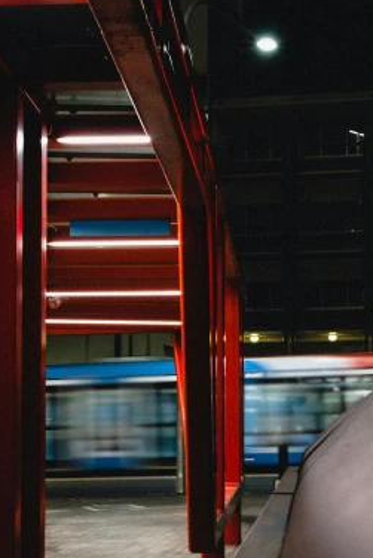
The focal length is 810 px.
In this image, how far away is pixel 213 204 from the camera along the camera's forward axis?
6.77 meters

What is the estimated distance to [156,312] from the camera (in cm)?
1225

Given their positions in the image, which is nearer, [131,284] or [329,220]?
[131,284]

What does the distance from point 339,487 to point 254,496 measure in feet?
55.4

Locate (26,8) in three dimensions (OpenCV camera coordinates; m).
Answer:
(-0.99, -1.65, 5.15)

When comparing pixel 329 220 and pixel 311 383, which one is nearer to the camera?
pixel 311 383

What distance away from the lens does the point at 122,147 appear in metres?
6.38

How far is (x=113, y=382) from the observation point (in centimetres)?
1993

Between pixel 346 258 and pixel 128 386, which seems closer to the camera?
pixel 128 386

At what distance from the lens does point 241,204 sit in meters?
39.7

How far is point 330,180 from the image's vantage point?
127 feet

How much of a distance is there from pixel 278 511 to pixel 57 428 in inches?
645

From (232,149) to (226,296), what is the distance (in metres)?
29.3

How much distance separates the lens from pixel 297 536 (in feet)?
7.87

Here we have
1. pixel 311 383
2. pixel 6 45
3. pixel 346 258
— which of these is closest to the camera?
pixel 6 45

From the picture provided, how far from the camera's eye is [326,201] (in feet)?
128

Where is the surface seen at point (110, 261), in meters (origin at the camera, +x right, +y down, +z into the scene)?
(-0.89, -0.19, 9.46)

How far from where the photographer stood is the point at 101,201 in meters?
7.94

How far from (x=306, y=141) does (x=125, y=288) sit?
103 feet

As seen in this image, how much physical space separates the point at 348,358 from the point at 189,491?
48.3ft

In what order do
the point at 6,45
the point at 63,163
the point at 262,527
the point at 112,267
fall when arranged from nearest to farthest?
the point at 262,527, the point at 6,45, the point at 63,163, the point at 112,267

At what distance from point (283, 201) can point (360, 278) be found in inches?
201

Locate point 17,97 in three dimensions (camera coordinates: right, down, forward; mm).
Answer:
(-1105, -1173, 5392)
